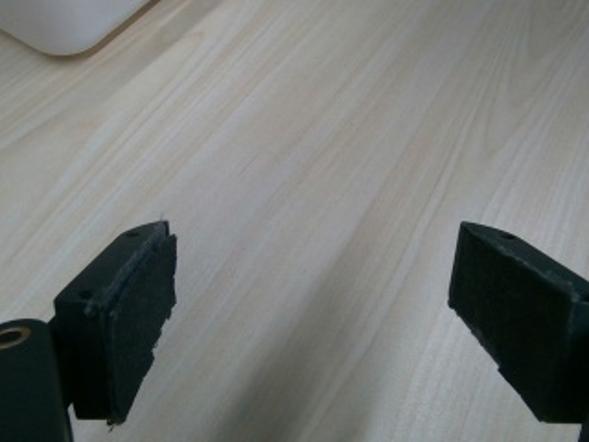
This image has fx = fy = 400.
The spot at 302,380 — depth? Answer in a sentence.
The spot at 302,380 is at a depth of 14.9 centimeters.
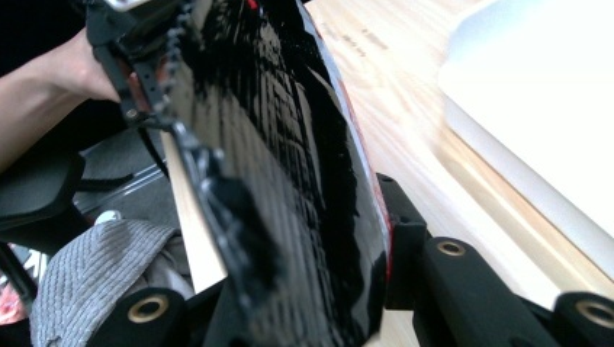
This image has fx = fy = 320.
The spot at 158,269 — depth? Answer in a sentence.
The spot at 158,269 is at a depth of 31.8 centimeters.
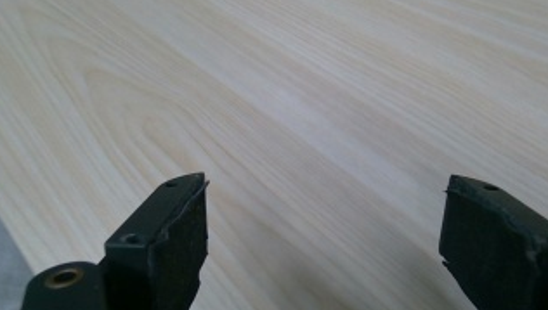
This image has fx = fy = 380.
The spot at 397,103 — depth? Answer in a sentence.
The spot at 397,103 is at a depth of 14.5 centimeters.
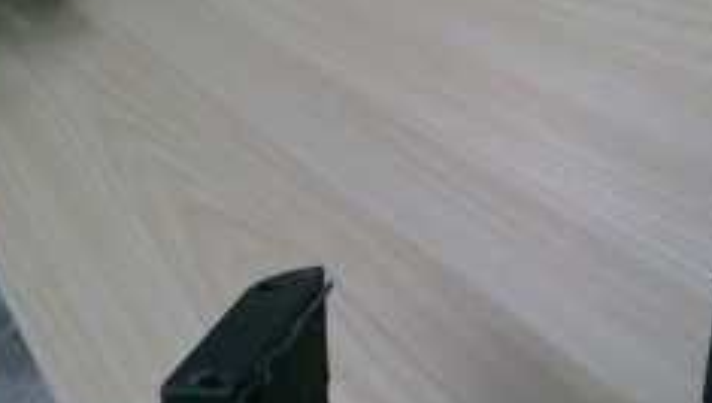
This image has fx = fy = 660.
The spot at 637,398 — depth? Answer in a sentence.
The spot at 637,398 is at a depth of 12.6 centimeters.
